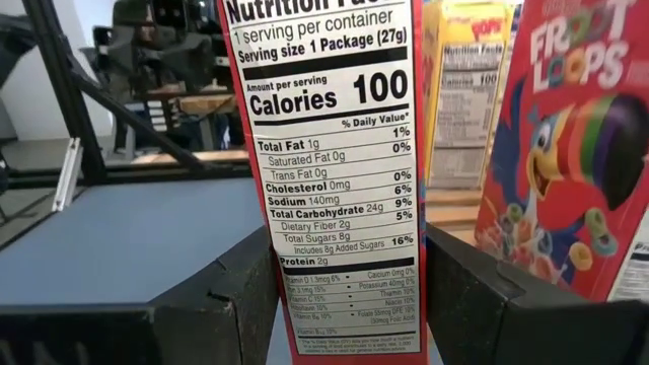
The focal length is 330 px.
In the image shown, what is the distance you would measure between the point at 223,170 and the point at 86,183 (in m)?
0.30

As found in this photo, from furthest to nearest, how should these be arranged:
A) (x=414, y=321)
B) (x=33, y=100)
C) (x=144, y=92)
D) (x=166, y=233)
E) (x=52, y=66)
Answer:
(x=33, y=100) → (x=52, y=66) → (x=166, y=233) → (x=144, y=92) → (x=414, y=321)

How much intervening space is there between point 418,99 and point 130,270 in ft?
1.58

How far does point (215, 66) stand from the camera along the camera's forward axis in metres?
0.42

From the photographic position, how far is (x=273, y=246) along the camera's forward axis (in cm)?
8.5

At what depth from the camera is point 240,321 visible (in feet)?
0.20

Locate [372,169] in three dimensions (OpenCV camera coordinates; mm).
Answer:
(12, -3, 78)

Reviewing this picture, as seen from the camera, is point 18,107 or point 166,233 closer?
point 166,233

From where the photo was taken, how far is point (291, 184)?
80 mm

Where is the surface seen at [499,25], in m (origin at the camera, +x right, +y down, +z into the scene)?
(0.103, -0.090, 0.188)

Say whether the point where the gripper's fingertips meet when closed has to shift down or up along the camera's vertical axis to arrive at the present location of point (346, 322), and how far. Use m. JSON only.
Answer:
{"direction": "down", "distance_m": 0.023}

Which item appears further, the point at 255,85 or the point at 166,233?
the point at 166,233

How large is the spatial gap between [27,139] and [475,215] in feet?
15.98

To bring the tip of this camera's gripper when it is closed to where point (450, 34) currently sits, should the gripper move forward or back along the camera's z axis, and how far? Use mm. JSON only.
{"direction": "forward", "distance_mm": 81}

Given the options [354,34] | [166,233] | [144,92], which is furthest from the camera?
[166,233]

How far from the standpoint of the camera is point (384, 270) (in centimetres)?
8.8

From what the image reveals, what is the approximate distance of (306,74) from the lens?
70 mm

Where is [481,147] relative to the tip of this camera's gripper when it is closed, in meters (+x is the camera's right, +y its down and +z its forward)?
(0.098, -0.042, 0.111)

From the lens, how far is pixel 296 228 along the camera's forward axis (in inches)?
3.32

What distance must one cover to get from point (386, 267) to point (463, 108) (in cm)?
15.8

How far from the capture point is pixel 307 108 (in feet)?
0.24

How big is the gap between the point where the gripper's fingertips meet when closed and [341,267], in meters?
0.02

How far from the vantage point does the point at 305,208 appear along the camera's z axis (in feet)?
0.27

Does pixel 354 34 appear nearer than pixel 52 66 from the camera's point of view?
Yes

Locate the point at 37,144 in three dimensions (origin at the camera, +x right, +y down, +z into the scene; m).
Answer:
(-3.190, -0.419, 3.649)

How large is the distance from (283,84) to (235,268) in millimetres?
41
